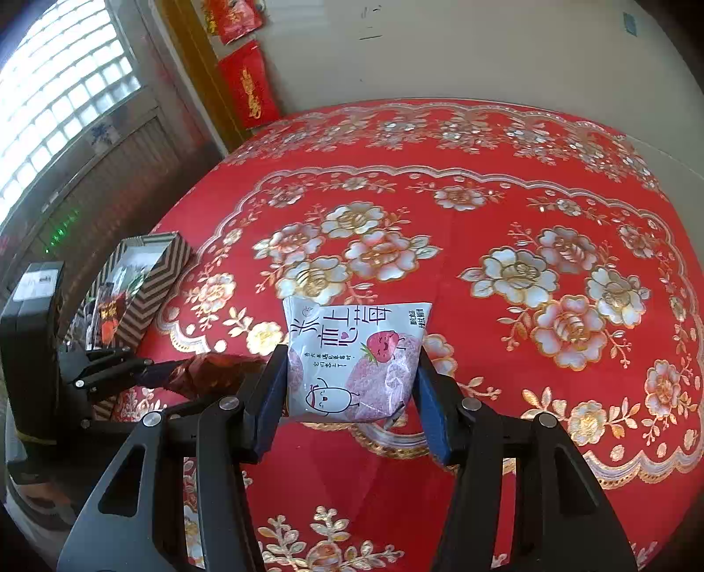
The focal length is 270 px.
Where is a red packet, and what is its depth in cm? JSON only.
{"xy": [243, 68], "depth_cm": 51.3}
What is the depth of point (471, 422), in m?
0.066
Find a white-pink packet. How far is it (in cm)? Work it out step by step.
Location: (353, 358)
Edge pixels: (288, 358), (417, 364)
Size in pixels = sqrt((417 - 288)^2 + (364 - 358)^2) = 129 px
Real size ≈ 5.2 cm
Depth = focal length * real size / size in pixels = 270 * 5.2 / 129 = 10.9 cm
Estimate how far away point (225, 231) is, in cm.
30.9
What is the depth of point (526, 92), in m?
0.335
